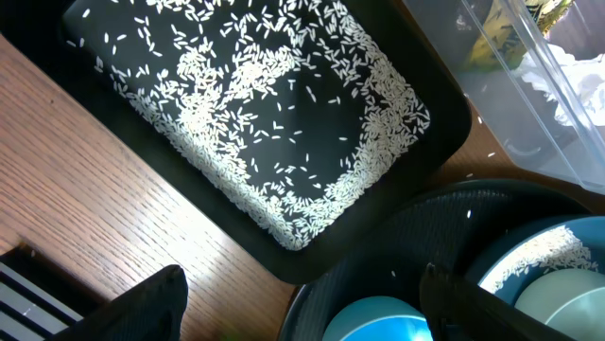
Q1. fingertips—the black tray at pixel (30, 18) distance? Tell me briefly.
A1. Distance is 9.5 inches.

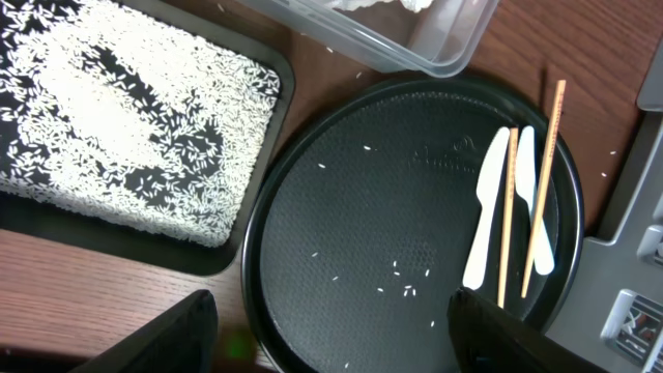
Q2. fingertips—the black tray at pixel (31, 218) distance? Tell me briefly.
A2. Distance is 11.1 inches.

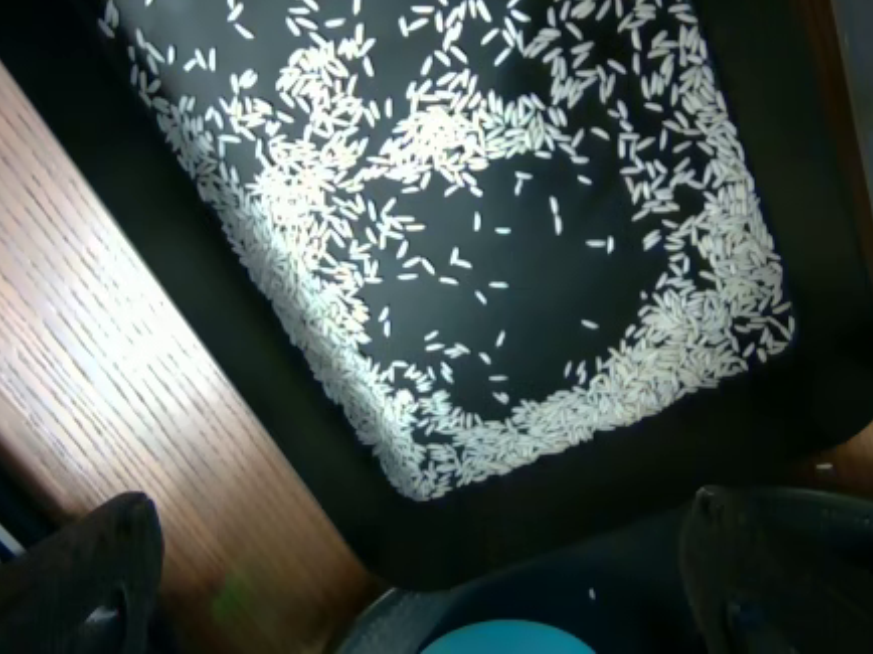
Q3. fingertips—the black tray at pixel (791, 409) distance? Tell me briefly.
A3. Distance is 7.3 inches.

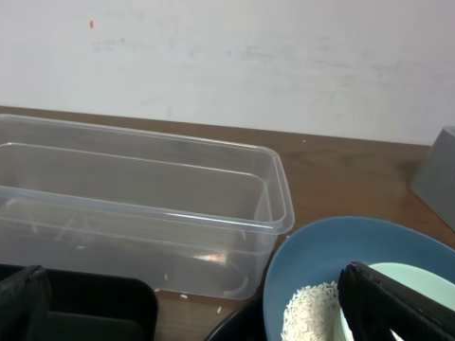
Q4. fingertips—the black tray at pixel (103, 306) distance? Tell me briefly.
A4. Distance is 7.2 inches.

